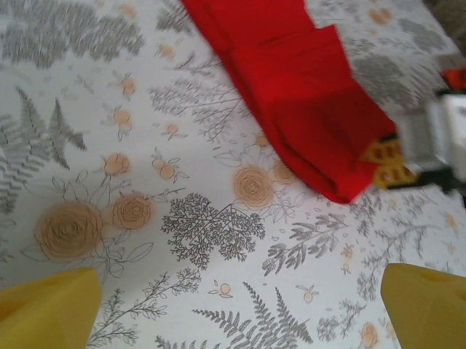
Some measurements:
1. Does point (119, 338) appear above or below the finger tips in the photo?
Below.
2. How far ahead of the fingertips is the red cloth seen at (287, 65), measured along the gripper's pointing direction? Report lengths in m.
0.264 m.
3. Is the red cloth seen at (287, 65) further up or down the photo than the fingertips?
Up.
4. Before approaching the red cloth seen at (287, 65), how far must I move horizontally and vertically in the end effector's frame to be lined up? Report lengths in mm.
54 mm right, then 44 mm up.
